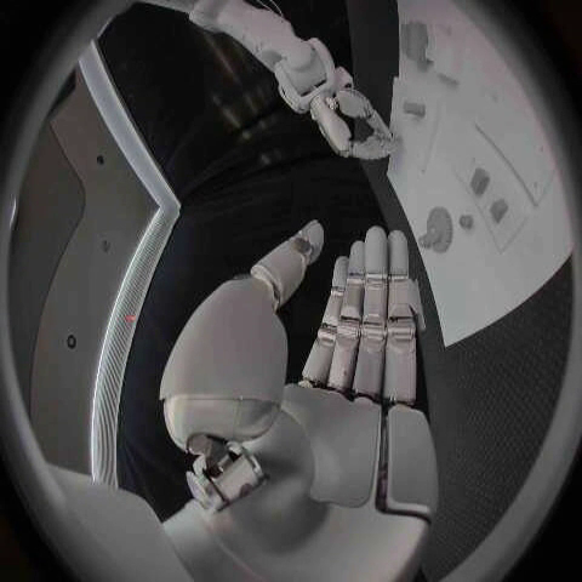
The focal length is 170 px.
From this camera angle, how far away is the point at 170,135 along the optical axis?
995 mm

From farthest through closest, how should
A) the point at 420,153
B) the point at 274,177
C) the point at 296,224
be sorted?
the point at 274,177, the point at 296,224, the point at 420,153

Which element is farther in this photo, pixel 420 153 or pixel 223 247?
pixel 223 247

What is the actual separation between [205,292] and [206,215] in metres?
0.747

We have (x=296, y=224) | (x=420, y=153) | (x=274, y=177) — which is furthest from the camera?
(x=274, y=177)

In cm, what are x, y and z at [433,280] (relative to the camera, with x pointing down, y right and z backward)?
(-1.7, 26.5, -24.7)

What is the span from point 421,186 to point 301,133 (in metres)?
1.231

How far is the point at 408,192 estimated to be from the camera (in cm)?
29.3

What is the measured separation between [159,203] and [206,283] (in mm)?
1154

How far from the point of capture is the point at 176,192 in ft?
4.958

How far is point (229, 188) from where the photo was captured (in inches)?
57.26

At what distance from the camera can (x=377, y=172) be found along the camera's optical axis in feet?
1.537

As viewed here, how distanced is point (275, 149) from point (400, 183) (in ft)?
4.115

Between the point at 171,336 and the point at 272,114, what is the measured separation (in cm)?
149.3

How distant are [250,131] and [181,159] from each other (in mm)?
769

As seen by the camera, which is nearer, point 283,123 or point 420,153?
point 420,153

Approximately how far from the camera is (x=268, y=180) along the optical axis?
4.335 ft

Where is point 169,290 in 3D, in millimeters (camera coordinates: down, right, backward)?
(-9, -1014, -1122)

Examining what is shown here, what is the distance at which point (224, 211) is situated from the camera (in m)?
1.302

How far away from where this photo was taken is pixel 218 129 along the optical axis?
104.3cm

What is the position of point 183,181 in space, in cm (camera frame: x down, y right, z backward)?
(-96.4, -119.9, -141.6)

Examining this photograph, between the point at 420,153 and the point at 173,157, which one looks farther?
the point at 173,157

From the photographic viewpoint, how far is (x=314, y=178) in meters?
1.171
